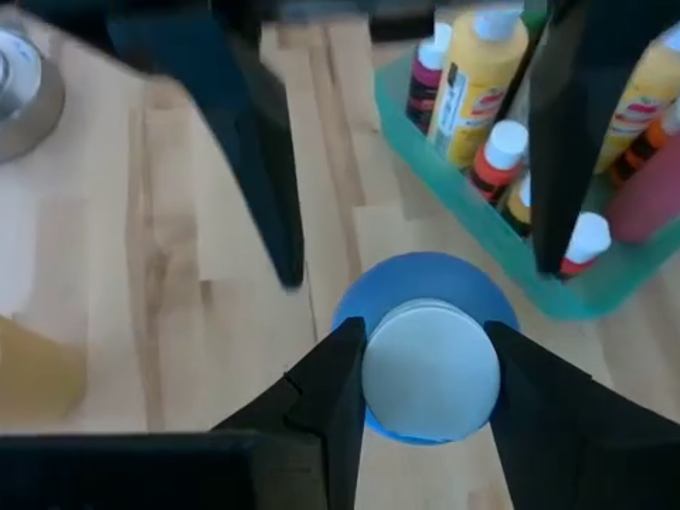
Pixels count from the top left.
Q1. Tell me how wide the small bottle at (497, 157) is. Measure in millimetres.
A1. 31 millimetres.

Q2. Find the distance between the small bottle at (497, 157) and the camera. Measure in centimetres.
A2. 31.5 centimetres.

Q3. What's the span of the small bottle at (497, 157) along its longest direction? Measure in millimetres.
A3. 59 millimetres.

